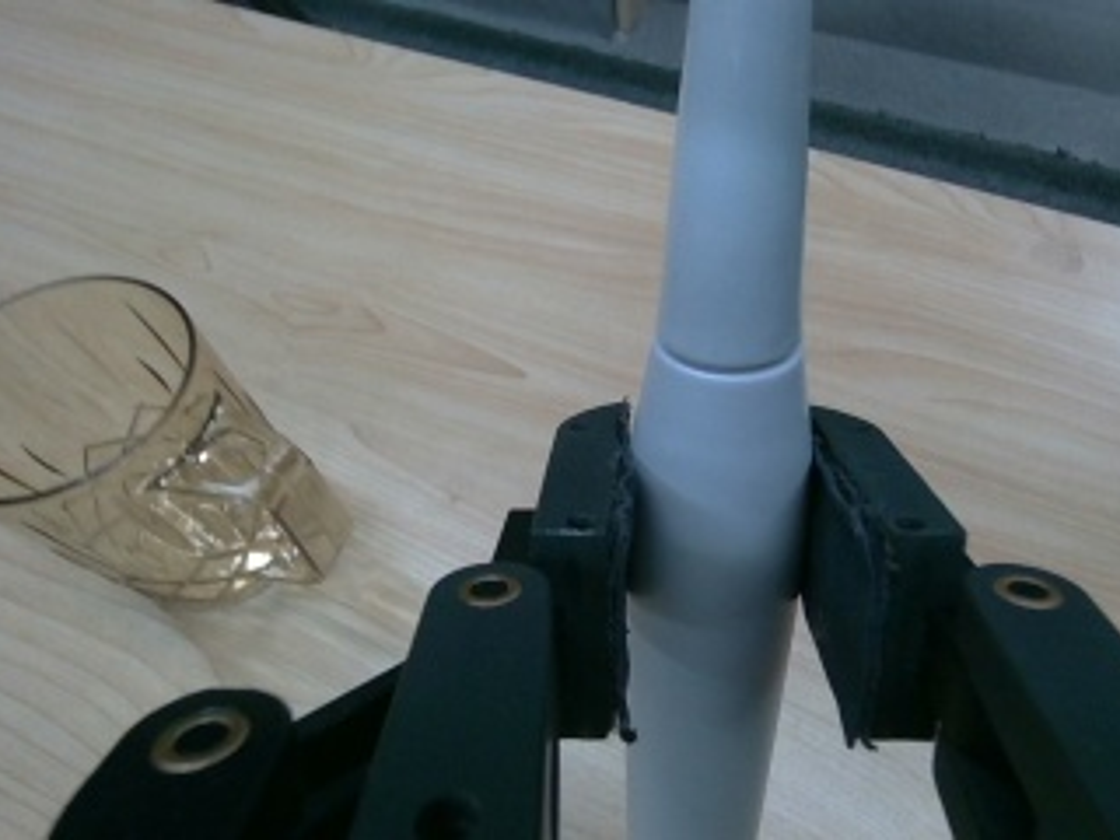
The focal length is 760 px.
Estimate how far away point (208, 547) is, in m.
0.24
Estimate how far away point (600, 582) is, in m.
0.07
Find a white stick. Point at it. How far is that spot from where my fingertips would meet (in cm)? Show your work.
Where the fingertips would meet: at (706, 463), depth ≈ 11.2 cm
White stick: at (722, 442), depth ≈ 8.4 cm
Forward = object depth − fingertip depth = 8.4 − 11.2 = -2.8 cm
Right of the fingertips ≈ 0.0 cm
Down from the fingertips ≈ -0.4 cm
Distance = √(forward² + right² + down²) = √((-2.8)² + 0.0² + (-0.4)²) = 2.8 cm
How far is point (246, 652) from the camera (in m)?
0.27
